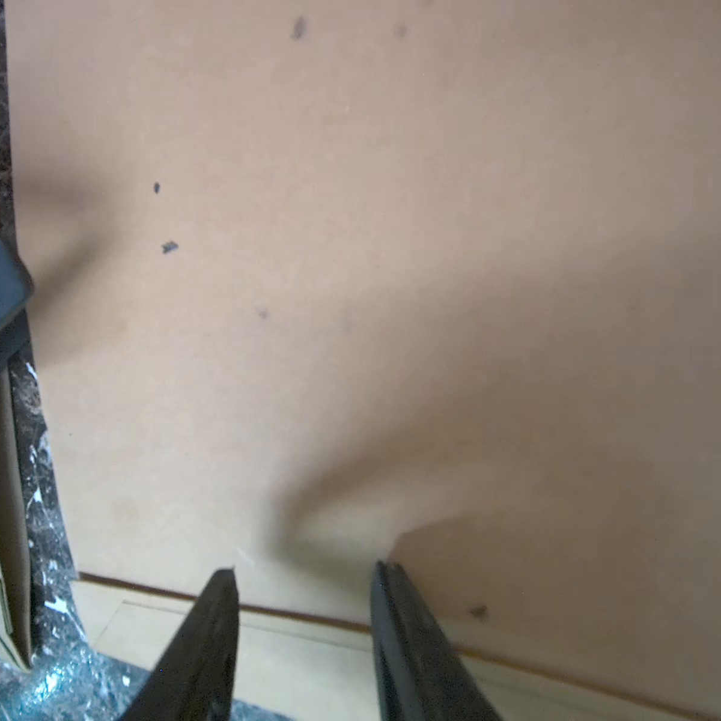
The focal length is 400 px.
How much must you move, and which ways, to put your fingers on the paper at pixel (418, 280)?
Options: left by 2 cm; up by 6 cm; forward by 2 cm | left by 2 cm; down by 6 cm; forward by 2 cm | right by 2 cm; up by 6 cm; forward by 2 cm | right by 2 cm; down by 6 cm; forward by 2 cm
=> right by 2 cm; up by 6 cm; forward by 2 cm
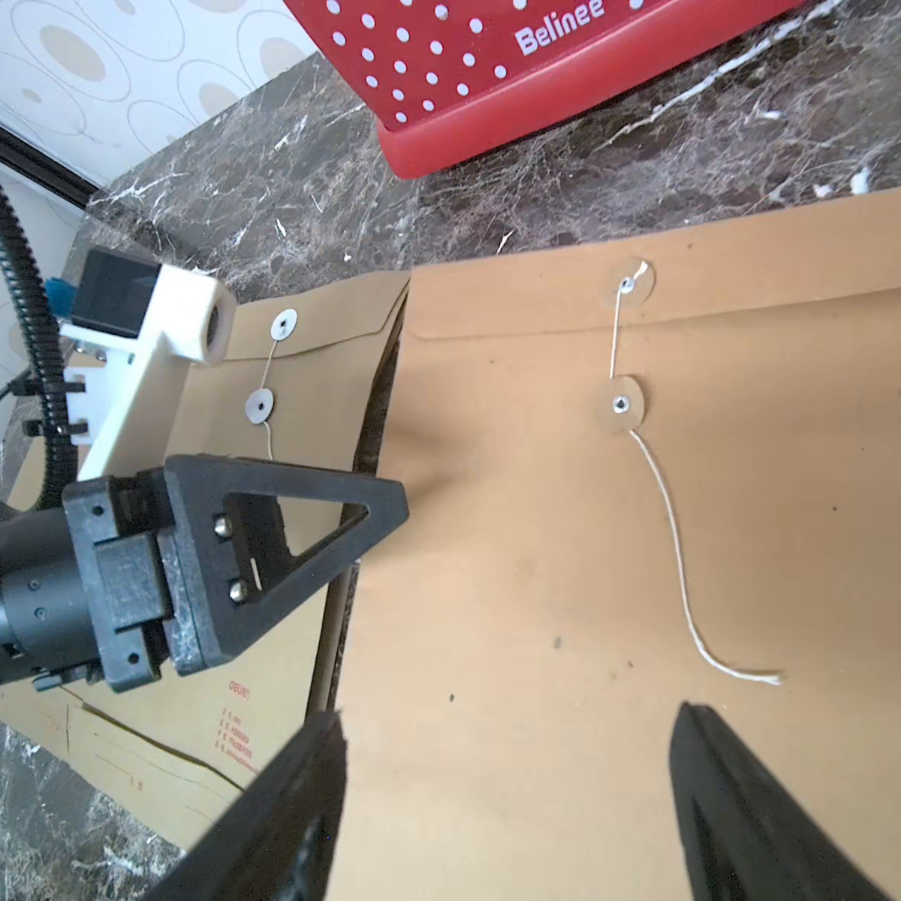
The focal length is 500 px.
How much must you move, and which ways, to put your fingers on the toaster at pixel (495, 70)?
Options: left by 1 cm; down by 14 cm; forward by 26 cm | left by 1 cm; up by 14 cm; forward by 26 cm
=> left by 1 cm; up by 14 cm; forward by 26 cm
